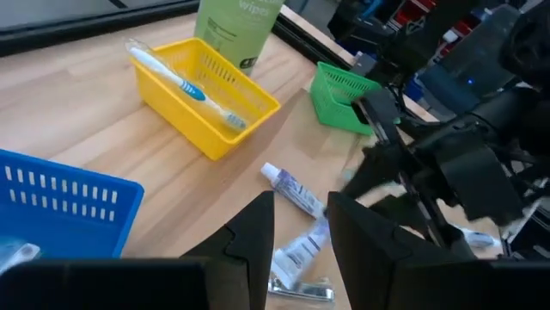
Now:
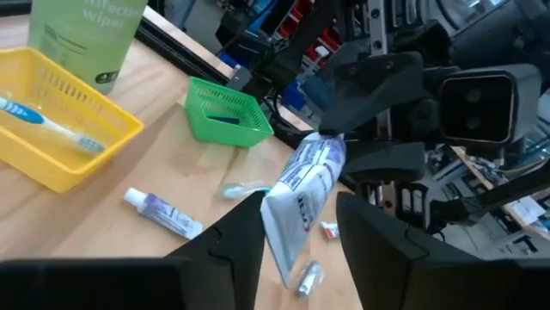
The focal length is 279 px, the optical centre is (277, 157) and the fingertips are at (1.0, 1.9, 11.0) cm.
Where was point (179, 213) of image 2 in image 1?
[306, 192]
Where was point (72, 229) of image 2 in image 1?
[221, 193]
